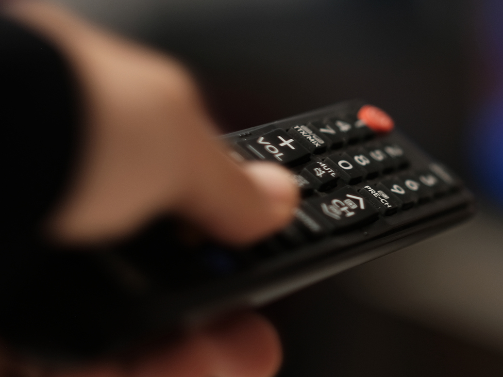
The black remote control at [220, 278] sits 46.2 cm from the camera.
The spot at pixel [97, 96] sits 40.6 cm from the camera.
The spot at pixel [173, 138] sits 42.3 cm from the camera.
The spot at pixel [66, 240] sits 42.2 cm from the camera.
